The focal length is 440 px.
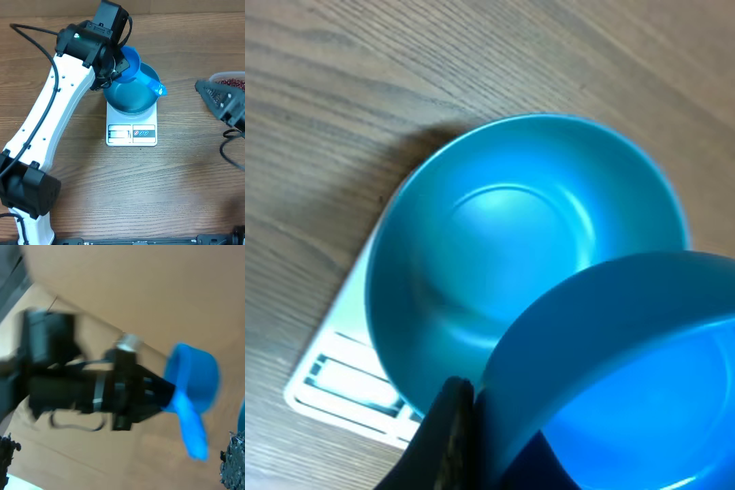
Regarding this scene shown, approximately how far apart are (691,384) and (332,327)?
22.3cm

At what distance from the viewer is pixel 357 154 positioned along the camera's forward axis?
10.97 inches

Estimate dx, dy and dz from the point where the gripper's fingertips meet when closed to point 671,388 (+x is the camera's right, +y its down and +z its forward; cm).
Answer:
(4.5, 0.0, 0.9)

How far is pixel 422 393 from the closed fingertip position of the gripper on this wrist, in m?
0.137

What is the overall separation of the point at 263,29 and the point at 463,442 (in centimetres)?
27.1

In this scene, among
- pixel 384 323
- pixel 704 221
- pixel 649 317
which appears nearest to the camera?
pixel 649 317

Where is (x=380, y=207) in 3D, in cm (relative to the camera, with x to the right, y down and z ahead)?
(-7.1, -2.4, 28.8)

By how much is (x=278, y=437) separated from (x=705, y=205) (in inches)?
14.20

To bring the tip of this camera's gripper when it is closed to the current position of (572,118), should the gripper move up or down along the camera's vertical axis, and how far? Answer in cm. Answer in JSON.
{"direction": "up", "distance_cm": 9.1}

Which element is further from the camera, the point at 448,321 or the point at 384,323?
the point at 448,321

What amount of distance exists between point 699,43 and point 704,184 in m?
0.105

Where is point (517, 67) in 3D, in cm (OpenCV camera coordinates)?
(1.9, -11.9, 29.7)

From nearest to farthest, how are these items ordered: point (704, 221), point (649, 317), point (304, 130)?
point (649, 317)
point (304, 130)
point (704, 221)

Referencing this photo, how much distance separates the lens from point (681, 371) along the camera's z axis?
104mm

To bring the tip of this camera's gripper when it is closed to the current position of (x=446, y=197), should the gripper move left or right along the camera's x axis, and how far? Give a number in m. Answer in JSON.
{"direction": "left", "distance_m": 0.023}

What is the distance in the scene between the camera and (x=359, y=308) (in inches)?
10.76

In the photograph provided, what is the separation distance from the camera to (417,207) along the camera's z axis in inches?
9.33

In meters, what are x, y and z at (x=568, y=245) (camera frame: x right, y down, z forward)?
(0.050, 0.000, 0.284)

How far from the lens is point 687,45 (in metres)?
0.327

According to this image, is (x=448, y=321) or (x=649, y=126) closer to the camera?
(x=448, y=321)

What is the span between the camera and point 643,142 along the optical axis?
0.331 meters

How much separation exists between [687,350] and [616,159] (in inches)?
5.62

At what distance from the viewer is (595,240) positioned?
0.279 meters

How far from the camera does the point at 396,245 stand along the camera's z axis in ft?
0.752

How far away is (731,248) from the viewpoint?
0.370 metres

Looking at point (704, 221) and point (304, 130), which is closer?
point (304, 130)
